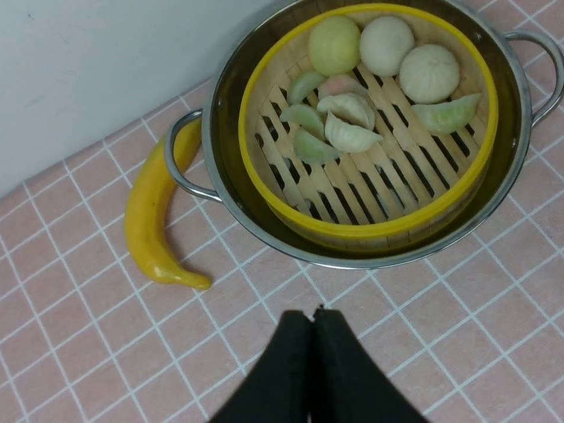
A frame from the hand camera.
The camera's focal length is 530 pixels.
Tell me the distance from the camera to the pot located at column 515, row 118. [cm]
42.5 cm.
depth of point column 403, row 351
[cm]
43.6 cm.
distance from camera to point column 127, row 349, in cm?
48.3 cm.
